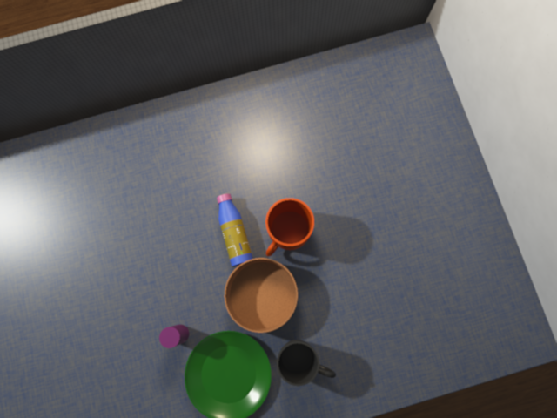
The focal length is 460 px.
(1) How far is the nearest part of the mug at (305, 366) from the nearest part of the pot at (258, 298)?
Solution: 3.3 cm
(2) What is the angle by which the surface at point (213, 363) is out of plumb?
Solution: 90 deg
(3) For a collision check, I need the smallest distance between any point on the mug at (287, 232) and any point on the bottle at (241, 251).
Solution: 3.3 cm
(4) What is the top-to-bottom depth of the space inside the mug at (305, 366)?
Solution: 8.9 cm
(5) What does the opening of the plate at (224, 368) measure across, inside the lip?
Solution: 16.6 cm
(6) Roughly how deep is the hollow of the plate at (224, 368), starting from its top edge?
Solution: 1.5 cm
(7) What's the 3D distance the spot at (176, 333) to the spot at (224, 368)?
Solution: 13.5 cm
